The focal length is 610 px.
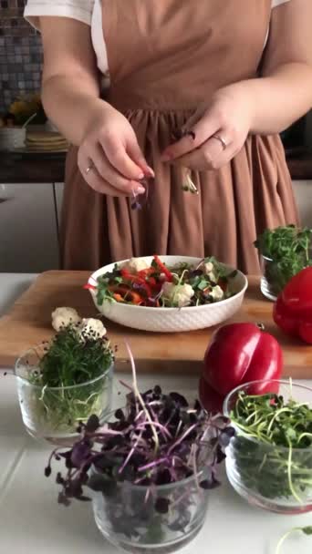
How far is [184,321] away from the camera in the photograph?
719 mm

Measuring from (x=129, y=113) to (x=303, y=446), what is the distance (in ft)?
2.12

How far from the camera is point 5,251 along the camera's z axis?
1668 millimetres

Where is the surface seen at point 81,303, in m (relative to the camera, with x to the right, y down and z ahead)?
(-0.10, 0.04, 0.84)

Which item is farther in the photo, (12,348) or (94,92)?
(94,92)

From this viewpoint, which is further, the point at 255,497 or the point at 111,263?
the point at 111,263

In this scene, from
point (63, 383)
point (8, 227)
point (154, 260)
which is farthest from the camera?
point (8, 227)

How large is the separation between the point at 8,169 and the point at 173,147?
0.92 meters

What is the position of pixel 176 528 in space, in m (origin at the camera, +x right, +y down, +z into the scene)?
(0.01, 0.17, 0.42)

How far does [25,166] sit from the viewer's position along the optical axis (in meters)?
1.58

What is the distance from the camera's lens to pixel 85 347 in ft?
1.85

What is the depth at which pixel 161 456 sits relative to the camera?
1.34ft

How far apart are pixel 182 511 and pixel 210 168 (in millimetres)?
488

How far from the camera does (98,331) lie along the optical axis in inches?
26.3

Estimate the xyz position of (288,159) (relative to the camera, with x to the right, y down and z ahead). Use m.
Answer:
(0.34, -0.30, 1.54)

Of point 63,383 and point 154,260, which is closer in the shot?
point 63,383

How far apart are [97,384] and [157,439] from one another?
0.13 metres

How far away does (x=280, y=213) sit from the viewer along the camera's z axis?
996 millimetres

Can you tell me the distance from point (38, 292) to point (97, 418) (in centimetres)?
46

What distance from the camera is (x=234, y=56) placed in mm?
901

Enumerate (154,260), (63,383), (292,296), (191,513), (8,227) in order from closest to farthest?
(191,513) → (63,383) → (292,296) → (154,260) → (8,227)

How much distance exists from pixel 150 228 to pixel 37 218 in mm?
751

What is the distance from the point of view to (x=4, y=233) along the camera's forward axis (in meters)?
1.66
